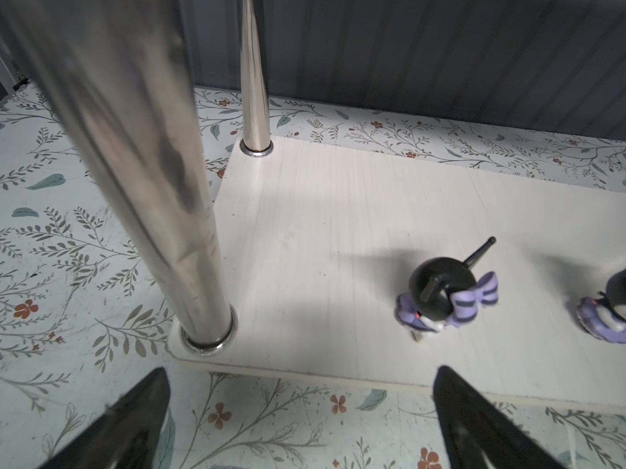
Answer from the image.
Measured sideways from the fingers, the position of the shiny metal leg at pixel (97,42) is 3 cm left.
